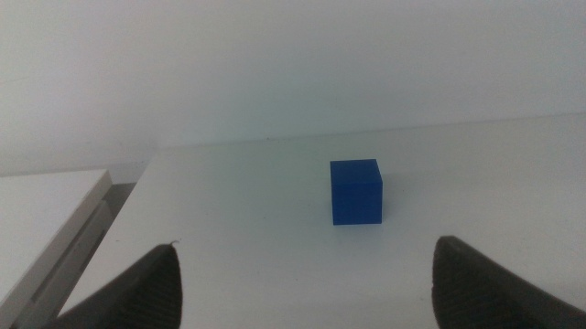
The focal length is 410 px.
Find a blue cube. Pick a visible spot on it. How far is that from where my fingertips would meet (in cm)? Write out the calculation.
Where the fingertips would meet: at (310, 266), depth ≈ 11.9 cm
Blue cube: at (356, 193), depth ≈ 40.6 cm
Forward = object depth − fingertip depth = 40.6 − 11.9 = 28.7 cm
Right of the fingertips ≈ 5.4 cm
Down from the fingertips ≈ -0.3 cm
Distance = √(forward² + right² + down²) = √(28.7² + 5.4² + (-0.3)²) = 29.2 cm
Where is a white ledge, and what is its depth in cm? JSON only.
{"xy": [46, 229], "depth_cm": 47.4}
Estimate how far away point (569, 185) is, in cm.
45.7
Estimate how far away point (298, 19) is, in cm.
55.8
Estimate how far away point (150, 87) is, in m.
0.60
